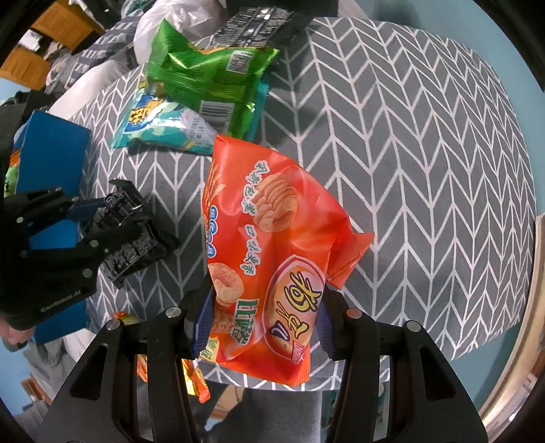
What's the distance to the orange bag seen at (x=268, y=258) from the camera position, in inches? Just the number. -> 3.6
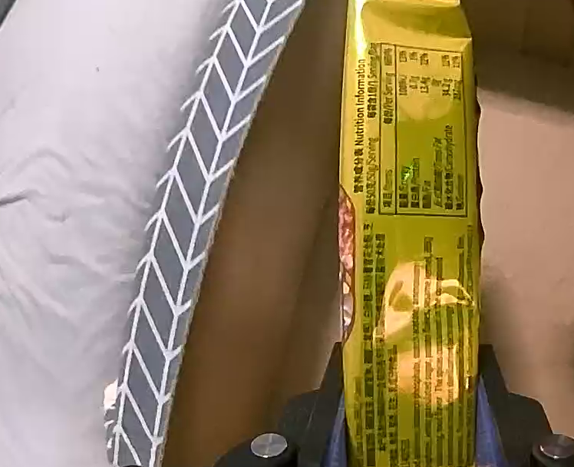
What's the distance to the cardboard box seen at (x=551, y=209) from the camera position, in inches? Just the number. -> 9.2
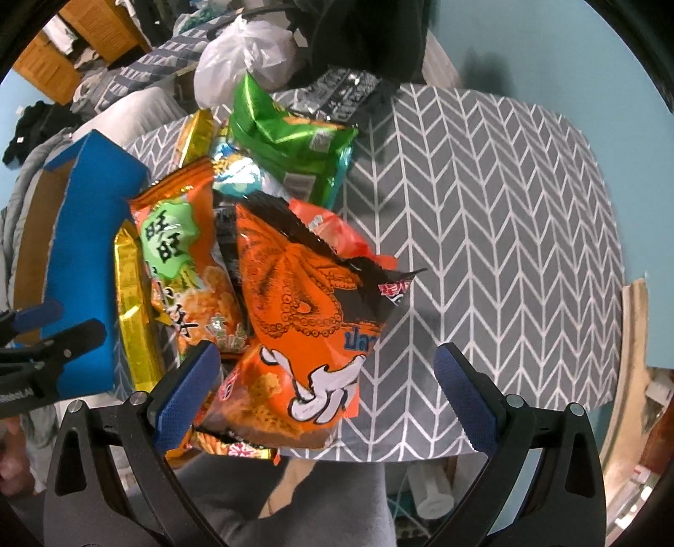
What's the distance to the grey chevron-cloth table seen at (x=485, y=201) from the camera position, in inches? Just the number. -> 7.6
